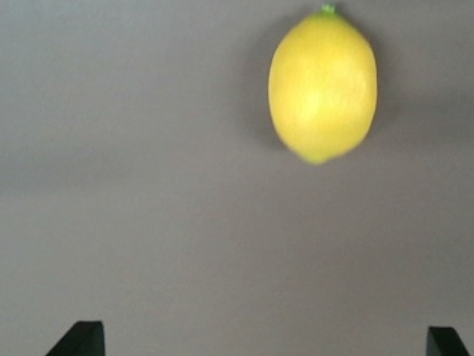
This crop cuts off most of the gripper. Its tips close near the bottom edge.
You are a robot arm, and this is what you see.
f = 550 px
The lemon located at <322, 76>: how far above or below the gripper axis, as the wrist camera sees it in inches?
up: 3.5
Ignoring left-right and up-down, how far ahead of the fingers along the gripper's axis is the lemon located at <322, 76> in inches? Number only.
5.8
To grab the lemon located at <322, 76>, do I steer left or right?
right
